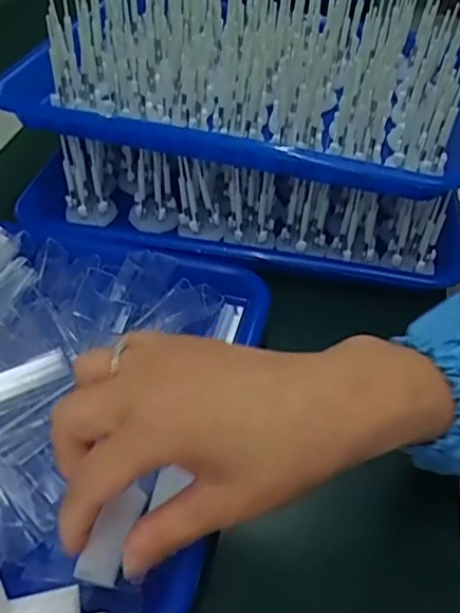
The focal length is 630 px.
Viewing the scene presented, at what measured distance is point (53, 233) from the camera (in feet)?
1.491

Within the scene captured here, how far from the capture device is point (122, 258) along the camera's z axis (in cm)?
42.9

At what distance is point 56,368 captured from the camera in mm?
338

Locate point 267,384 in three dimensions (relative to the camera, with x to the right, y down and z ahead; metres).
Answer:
(0.014, 0.030, 0.246)

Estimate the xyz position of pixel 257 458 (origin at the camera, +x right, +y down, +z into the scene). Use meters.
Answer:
(0.010, 0.056, 0.234)

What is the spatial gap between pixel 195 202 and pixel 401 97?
17.2 cm

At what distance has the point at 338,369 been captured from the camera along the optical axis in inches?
10.02

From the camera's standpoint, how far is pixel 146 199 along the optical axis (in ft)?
1.581

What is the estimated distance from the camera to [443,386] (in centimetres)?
25.4

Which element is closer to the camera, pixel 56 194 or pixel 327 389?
pixel 327 389

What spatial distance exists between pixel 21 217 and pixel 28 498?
23.5cm

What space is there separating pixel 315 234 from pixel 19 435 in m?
0.252

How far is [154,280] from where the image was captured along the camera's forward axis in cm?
43.8

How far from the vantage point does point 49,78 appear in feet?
1.398

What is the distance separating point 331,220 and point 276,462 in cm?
29.8

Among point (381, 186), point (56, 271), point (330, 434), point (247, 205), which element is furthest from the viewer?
point (247, 205)

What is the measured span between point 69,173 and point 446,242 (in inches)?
11.12

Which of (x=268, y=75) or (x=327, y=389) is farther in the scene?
(x=268, y=75)

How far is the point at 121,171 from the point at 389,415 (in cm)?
35.3

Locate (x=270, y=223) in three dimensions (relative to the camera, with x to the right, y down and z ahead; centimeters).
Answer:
(3.0, -6.3, 47.6)

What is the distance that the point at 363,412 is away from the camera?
237 mm

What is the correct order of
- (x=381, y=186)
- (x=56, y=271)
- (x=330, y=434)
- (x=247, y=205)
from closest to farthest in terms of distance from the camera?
(x=330, y=434)
(x=381, y=186)
(x=56, y=271)
(x=247, y=205)

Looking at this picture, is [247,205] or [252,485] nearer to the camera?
[252,485]
